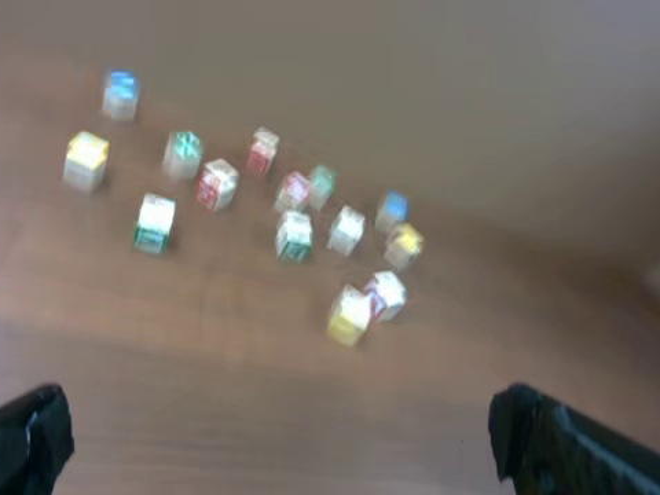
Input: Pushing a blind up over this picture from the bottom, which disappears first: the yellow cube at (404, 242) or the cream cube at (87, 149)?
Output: the yellow cube
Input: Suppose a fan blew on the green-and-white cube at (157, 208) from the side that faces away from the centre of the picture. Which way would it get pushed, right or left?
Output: right
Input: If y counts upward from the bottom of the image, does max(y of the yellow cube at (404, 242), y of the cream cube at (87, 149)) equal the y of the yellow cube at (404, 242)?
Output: no
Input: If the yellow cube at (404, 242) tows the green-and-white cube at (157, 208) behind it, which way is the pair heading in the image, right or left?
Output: right
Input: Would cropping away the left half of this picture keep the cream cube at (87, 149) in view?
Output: no
